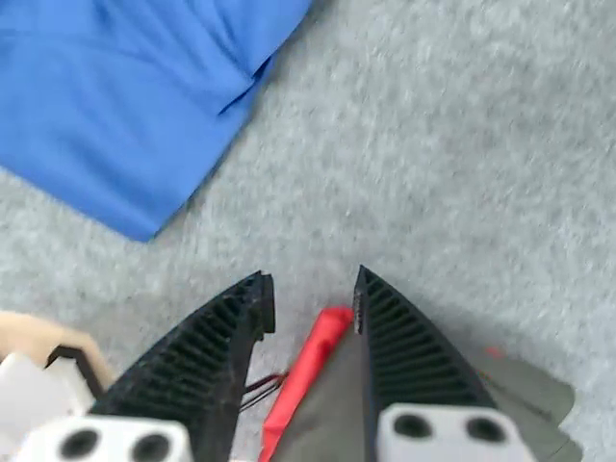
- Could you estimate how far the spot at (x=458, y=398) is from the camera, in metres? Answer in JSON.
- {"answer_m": 0.083}
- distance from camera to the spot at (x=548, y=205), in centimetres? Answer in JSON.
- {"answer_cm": 25.0}
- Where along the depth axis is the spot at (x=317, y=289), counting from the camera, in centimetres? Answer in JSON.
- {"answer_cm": 25.6}
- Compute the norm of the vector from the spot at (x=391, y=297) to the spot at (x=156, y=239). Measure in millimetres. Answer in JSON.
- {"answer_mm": 161}
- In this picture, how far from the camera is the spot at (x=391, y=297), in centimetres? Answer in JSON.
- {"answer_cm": 11.6}
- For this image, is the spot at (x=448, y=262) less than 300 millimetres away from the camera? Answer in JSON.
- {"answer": true}
